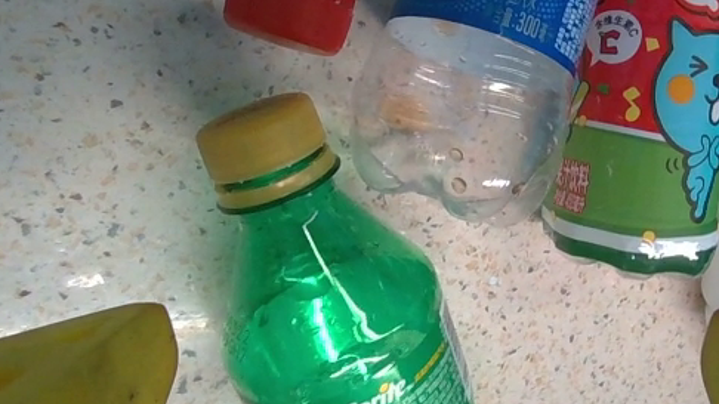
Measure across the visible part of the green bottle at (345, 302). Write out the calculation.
Physical span ≈ 5.5 cm
Endpoints: (225, 343), (436, 273)
Apparent span = √((436 − 225)² + (343 − 273)²) = 222 px
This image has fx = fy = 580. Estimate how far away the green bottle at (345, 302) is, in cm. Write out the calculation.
Distance from the camera = focal length × physical span ÷ apparent span = 580 × 5.5 ÷ 222 = 14.4 cm
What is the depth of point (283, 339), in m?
0.133
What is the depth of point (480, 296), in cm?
22.5
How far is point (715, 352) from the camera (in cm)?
8.8
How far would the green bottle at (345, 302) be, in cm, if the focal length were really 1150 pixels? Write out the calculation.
Distance from the camera = focal length × physical span ÷ apparent span = 1150 × 5.5 ÷ 222 = 28.5 cm
